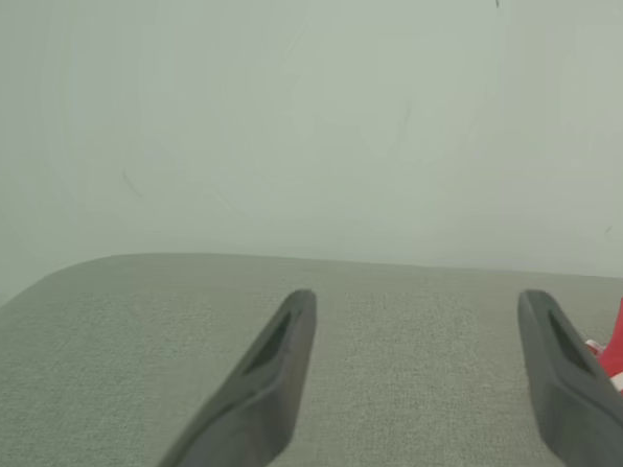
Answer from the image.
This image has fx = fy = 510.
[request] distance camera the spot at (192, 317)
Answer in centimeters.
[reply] 39
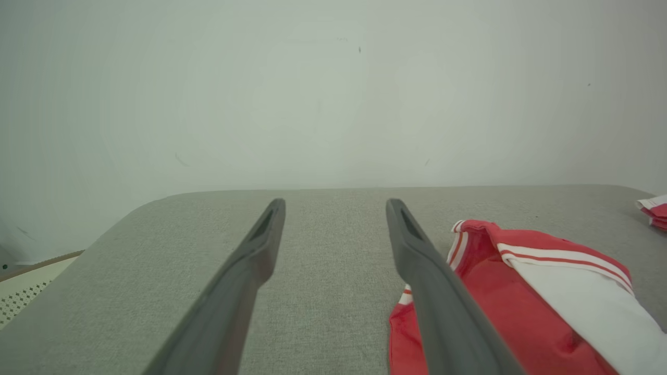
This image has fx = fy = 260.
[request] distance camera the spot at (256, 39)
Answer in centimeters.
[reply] 46
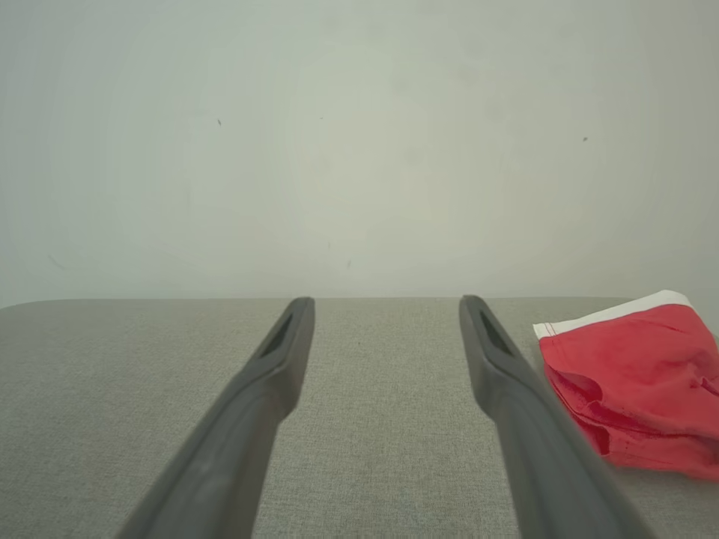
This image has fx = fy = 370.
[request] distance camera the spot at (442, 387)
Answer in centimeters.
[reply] 31
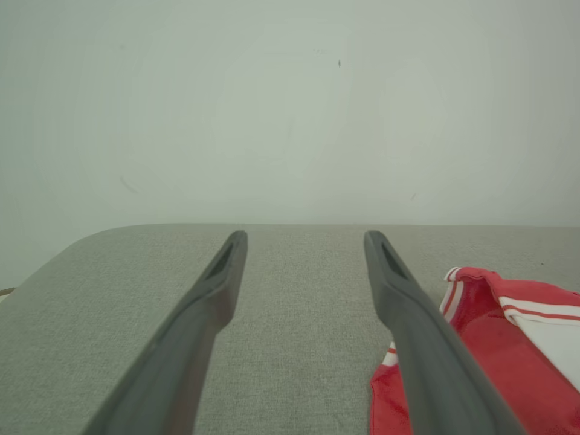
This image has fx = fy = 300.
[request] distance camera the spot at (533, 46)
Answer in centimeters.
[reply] 49
